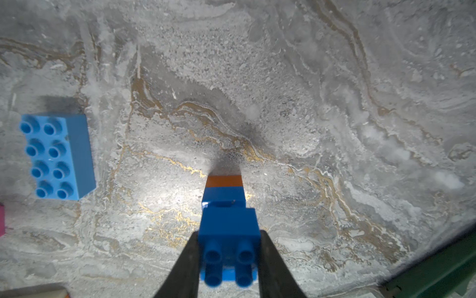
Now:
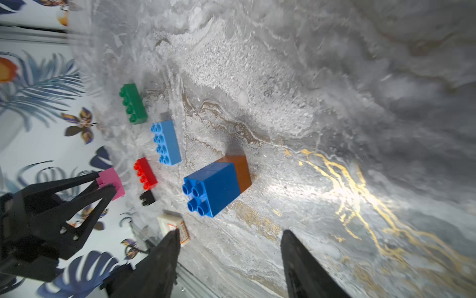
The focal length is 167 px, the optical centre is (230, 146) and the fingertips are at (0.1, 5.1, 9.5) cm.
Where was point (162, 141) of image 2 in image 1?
[62, 154]
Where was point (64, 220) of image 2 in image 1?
out of view
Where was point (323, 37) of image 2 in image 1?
[340, 83]
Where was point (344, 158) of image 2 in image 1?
[332, 173]
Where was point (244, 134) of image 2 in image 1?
[245, 151]
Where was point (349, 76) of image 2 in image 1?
[348, 117]
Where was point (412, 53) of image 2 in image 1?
[378, 112]
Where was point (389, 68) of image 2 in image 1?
[368, 118]
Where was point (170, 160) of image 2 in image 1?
[78, 190]
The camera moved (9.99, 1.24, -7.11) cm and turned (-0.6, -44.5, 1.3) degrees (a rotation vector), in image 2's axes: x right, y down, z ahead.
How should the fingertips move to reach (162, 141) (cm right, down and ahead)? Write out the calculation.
Match in image 1: (62, 154)
Lens distortion: small
Corrected for the turn = (62, 154) rotated by (0.6, 44.5, -1.3) degrees = (228, 152)
Parallax in x = 228 - 162 = 66 px
Pixels from centre = 228 - 230 = -2 px
Depth = (focal length * move right - pixels from centre * move ahead) / parallax = (167 * 9.99 - (-2) * (-7.11)) / 66 = (1668.33 - 14.22) / 66 = 1654.11 / 66 = 25.1 cm
Right of the camera ≈ -10.3 cm
Down from the camera ≈ -0.6 cm
From the fingertips = (right, down, depth) - fingertips = (-10.3, -0.6, 25.1) - (0.1, 5.1, 9.5) = (-10.4, -5.7, 15.6) cm
Would the fingertips close on that exact spot? no
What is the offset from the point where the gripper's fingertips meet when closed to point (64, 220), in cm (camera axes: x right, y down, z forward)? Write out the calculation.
Match in image 1: out of view, so can't triangulate
Depth ≈ 21.3 cm
Right of the camera ≈ -21.3 cm
Down from the camera ≈ 8.9 cm
From the fingertips = (right, down, depth) - fingertips = (-21.3, 8.9, 21.3) - (0.1, 5.1, 9.5) = (-21.4, 3.8, 11.8) cm
Would the fingertips close on that exact spot? no
